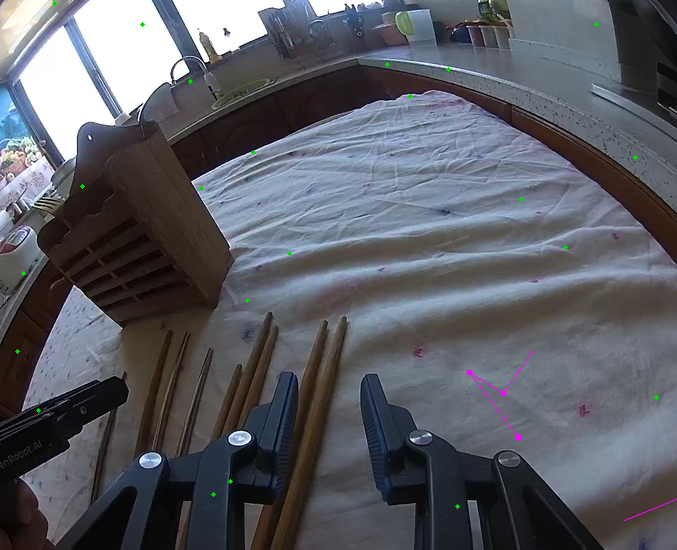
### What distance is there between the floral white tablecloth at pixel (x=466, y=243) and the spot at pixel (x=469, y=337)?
3 inches

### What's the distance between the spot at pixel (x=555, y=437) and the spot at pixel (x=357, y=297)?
5 inches

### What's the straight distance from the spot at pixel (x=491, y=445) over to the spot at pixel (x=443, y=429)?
1 inch

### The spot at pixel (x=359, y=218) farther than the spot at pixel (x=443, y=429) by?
5 inches

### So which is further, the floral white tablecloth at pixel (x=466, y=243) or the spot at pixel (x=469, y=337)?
The floral white tablecloth at pixel (x=466, y=243)

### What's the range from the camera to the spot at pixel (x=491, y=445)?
4 inches

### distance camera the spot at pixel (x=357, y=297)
7 inches

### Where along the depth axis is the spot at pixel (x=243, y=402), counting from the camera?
6 inches

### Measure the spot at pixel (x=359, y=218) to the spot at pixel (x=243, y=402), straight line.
6 inches

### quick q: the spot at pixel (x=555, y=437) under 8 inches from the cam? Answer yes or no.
Yes

